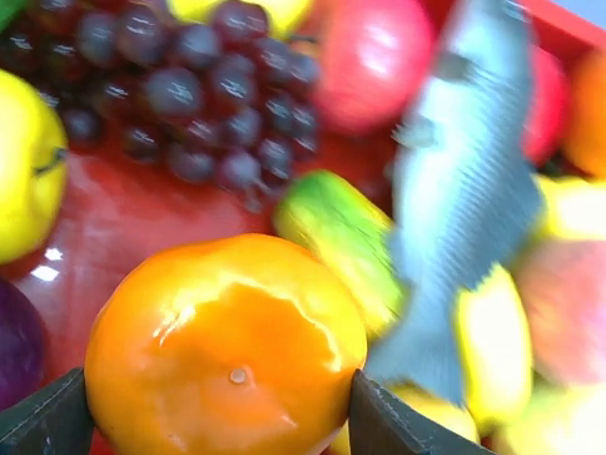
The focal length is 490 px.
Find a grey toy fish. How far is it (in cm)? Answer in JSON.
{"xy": [467, 198], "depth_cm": 23.6}
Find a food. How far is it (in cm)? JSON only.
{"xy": [224, 355], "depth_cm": 12.4}
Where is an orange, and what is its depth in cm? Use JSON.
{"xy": [604, 138], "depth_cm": 26.6}
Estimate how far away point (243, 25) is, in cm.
20.5
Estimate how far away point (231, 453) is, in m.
0.124
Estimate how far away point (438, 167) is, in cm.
23.6
